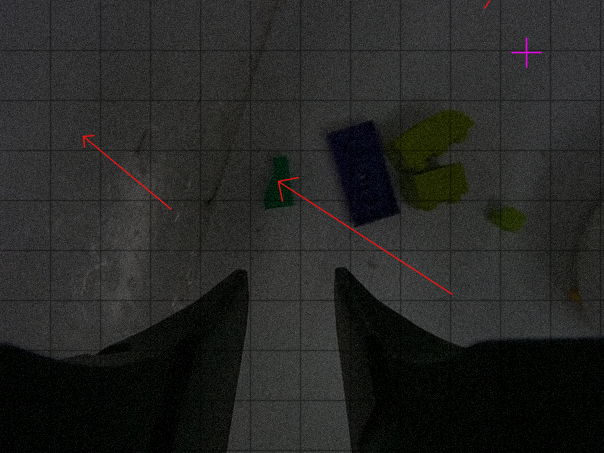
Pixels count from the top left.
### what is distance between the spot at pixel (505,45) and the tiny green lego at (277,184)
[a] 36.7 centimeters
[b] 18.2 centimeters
[b]

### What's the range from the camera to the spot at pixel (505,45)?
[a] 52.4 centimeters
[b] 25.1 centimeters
[b]

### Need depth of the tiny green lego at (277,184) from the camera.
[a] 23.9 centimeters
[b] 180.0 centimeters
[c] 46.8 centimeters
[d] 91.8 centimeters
[a]

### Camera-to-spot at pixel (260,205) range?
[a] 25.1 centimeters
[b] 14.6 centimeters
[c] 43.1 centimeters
[a]

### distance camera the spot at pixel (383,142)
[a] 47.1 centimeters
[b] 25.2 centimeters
[b]

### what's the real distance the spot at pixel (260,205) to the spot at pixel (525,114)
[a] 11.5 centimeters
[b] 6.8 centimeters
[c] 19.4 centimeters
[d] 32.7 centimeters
[c]

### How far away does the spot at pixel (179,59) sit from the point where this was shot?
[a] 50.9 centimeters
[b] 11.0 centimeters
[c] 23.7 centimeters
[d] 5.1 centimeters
[c]

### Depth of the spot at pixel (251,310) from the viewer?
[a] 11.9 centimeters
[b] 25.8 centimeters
[b]

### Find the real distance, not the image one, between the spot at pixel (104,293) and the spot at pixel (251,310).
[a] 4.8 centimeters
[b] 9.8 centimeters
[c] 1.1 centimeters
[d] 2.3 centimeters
[b]

